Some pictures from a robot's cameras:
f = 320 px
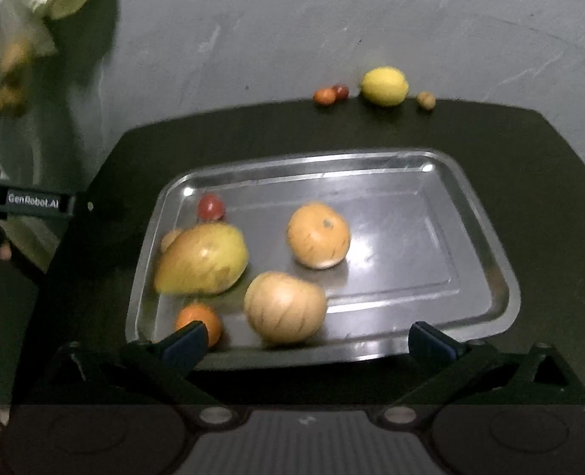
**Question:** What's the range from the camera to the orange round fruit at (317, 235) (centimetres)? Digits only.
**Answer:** 21.4

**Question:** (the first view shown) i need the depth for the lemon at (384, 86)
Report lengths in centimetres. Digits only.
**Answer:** 32.3

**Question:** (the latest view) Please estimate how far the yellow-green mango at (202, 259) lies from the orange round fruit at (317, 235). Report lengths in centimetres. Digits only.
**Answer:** 8.0

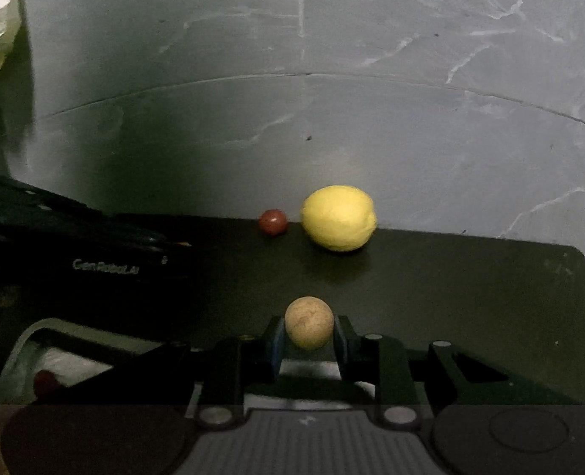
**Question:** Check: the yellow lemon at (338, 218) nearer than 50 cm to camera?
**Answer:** Yes.

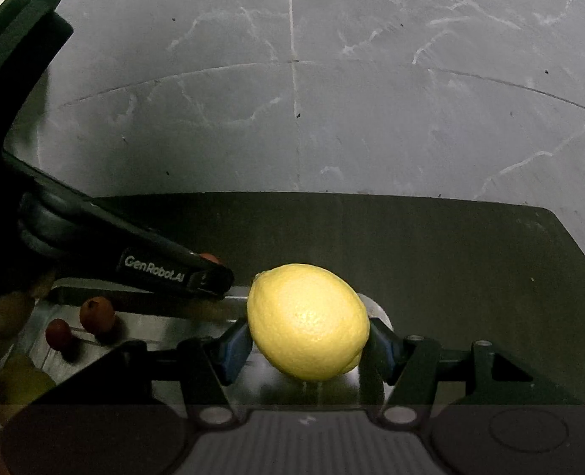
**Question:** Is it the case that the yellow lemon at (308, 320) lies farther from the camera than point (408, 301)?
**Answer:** No.

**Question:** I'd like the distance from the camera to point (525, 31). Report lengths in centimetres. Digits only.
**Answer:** 17.9

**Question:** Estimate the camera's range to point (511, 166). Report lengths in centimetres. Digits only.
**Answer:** 26.2

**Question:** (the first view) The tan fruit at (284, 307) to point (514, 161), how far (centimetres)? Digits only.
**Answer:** 30.9

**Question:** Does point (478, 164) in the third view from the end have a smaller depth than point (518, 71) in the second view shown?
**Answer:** No.

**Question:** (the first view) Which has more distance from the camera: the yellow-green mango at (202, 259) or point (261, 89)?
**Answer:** point (261, 89)

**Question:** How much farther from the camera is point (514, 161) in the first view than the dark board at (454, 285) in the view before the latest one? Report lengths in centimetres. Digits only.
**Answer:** 7.0

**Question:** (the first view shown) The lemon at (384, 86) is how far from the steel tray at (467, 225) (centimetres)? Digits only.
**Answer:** 18.8

